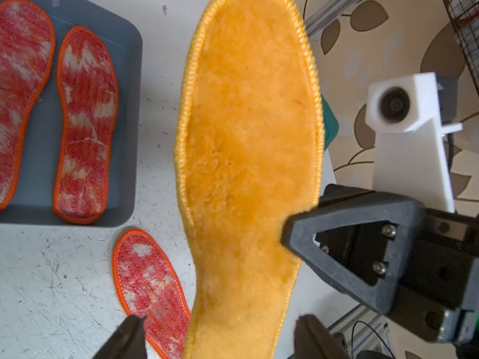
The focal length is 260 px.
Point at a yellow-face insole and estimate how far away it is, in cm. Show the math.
Location: (250, 131)
Edges: (177, 184), (318, 196)
Size in the image = sqrt((318 - 177)^2 + (196 - 184)^2) = 142 px
Actual size ≈ 7.7 cm
Depth = focal length * actual size / size in the image = 260 * 7.7 / 142 = 14.1 cm
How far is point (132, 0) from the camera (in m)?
0.425
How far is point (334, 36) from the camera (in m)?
0.752
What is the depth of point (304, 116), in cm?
13.2
